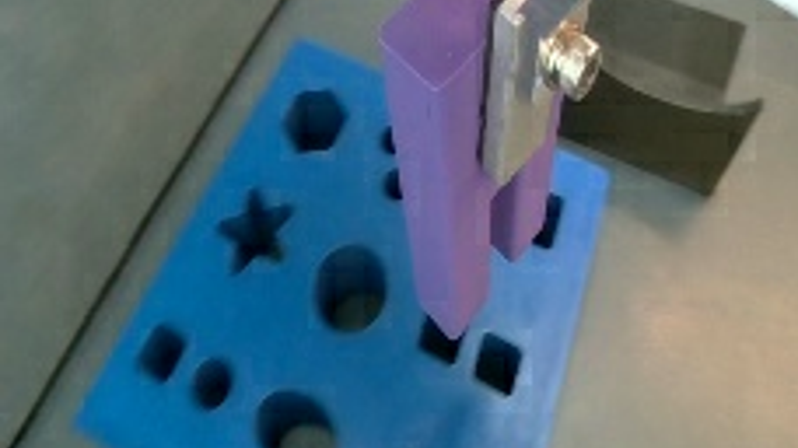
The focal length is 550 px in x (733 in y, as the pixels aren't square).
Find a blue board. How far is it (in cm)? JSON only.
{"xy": [281, 376], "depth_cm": 29.4}
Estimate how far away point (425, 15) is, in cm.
13.2
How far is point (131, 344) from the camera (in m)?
0.301
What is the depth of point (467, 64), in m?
0.126
